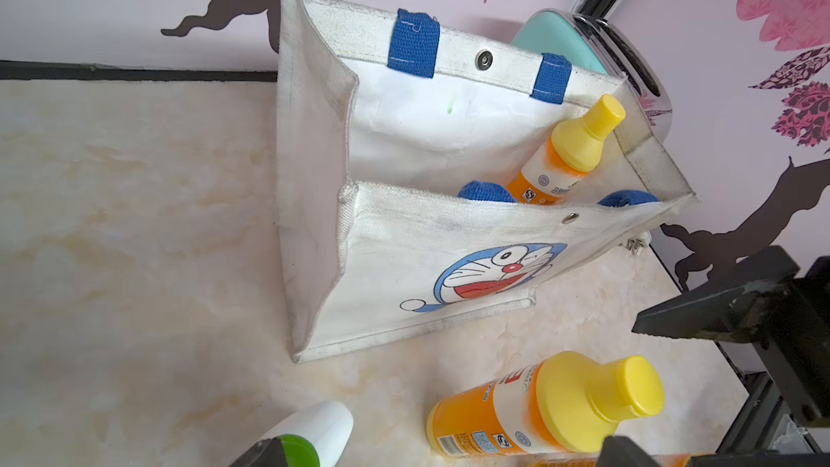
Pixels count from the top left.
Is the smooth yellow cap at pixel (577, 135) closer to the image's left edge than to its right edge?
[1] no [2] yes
[1] no

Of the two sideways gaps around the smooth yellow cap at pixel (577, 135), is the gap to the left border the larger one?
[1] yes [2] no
[1] yes

